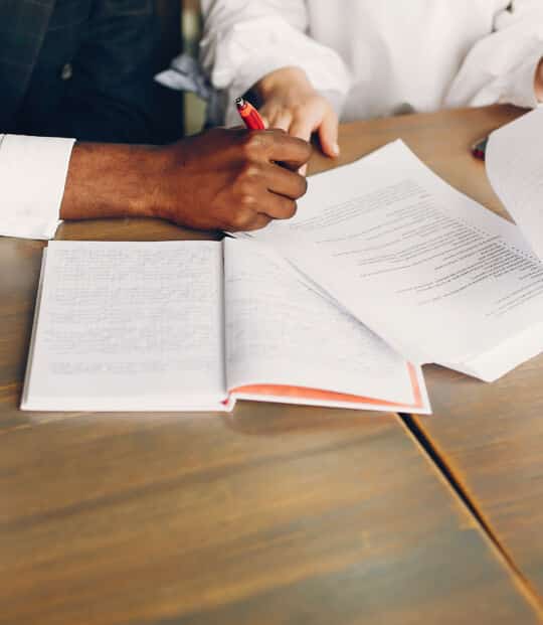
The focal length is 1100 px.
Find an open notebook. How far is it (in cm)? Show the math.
Position in the image: (199, 332)
Edges: (36, 314), (419, 368)
Size in the image = √((419 − 36)² + (368 − 314)²) = 387 px
Real size ≈ 29.5 cm
Distance = focal length × real size ÷ size in the image = 1100 × 29.5 ÷ 387 = 83.9 cm
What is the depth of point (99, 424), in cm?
79.3
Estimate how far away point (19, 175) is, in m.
0.997
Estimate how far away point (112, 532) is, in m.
0.730
